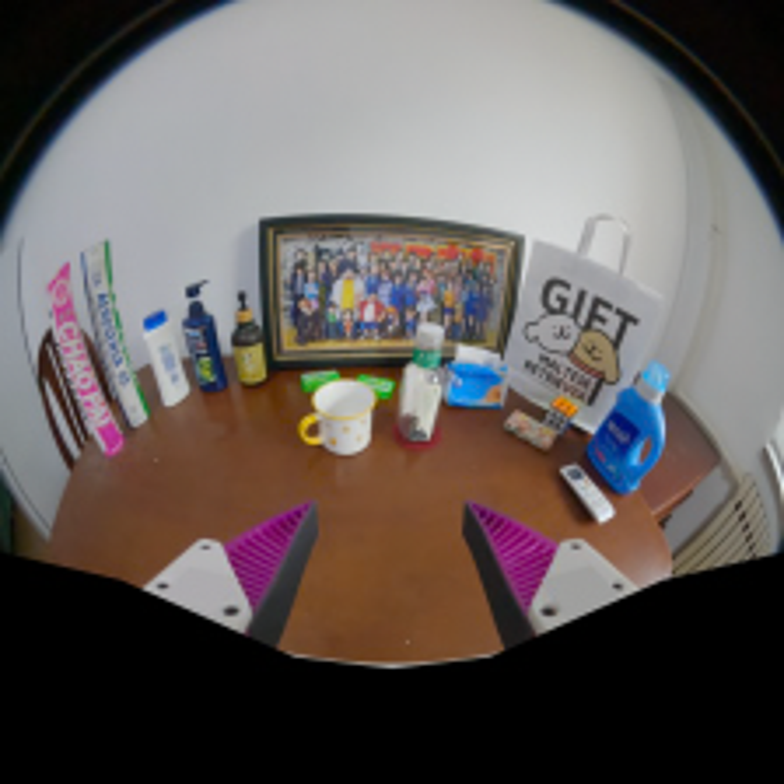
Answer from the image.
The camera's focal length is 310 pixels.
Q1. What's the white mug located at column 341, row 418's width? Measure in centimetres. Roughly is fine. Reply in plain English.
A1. For the white mug located at column 341, row 418, the width is 8 centimetres.

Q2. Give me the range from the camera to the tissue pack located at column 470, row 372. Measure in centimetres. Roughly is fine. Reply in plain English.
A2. The z-distance from the camera to the tissue pack located at column 470, row 372 is 59 centimetres.

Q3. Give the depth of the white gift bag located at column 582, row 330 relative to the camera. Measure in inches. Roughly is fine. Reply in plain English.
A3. In this image, the depth of the white gift bag located at column 582, row 330 is roughly 20 inches.

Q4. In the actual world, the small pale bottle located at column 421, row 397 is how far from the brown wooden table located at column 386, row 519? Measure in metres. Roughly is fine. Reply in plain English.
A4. In the real scene, the small pale bottle located at column 421, row 397 and the brown wooden table located at column 386, row 519 are separated by 0.19 metres, point to point.

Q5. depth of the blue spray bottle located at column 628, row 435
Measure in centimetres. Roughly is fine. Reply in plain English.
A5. The camera is separated from the blue spray bottle located at column 628, row 435 by 41 centimetres.

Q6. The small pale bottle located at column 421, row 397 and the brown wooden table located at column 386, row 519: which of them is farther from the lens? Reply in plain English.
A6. Between the small pale bottle located at column 421, row 397 and the brown wooden table located at column 386, row 519, the more distant from the lens is the small pale bottle.

